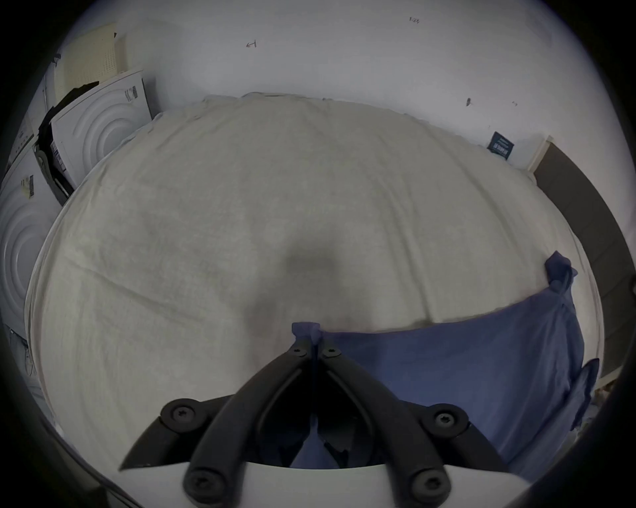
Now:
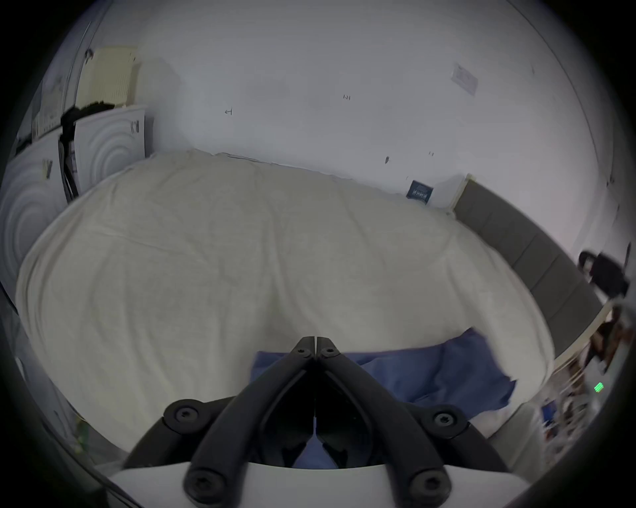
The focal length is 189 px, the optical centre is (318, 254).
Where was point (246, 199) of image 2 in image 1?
[314, 147]
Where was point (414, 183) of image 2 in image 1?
[496, 134]
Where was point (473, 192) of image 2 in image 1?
[556, 160]
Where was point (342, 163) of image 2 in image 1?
[414, 100]
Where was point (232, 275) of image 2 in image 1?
hidden
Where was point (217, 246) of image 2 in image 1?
[283, 286]
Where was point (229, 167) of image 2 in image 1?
[266, 106]
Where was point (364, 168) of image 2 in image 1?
[441, 110]
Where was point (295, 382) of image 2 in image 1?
on the gripper
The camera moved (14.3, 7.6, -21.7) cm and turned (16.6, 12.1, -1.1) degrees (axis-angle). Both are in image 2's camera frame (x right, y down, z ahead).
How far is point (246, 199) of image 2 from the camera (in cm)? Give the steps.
Match in image 1: (314, 147)
Lens distortion: too large to triangulate
Depth ≈ 49.8 cm
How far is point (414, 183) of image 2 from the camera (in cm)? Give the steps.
Match in image 1: (496, 134)
Lens distortion: too large to triangulate
Depth ≈ 108.8 cm
